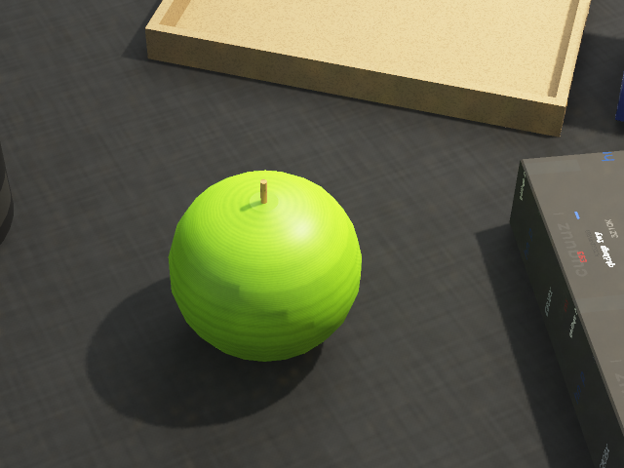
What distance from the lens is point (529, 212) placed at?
53.5 cm

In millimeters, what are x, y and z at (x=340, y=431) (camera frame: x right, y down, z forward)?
(11, 75, 489)

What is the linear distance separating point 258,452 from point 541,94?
0.25 meters

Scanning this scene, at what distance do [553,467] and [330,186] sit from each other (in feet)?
0.57

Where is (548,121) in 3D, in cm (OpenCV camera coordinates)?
(11.2, -5.3, 60.6)

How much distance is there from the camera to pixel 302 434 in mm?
488

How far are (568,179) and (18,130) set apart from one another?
26.0 centimetres

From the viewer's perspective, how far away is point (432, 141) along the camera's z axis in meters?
0.61

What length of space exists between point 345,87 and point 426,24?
0.230ft

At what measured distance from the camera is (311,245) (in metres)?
0.47

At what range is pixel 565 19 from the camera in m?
0.67

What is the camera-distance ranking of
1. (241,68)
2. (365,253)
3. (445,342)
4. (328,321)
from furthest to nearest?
(241,68) → (365,253) → (445,342) → (328,321)

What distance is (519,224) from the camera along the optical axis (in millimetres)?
553

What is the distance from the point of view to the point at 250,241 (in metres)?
0.47

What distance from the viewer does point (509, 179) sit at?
1.934 feet

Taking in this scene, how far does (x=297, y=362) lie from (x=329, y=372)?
0.01 metres

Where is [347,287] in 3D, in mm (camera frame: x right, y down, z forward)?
(13, 20, 484)

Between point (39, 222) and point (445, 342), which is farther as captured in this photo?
point (39, 222)

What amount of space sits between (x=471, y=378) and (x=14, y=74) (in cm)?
28.4

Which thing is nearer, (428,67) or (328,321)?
(328,321)

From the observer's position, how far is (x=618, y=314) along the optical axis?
1.578 feet

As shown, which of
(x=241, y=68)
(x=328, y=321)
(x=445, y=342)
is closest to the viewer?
(x=328, y=321)

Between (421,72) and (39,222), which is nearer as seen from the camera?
(39,222)
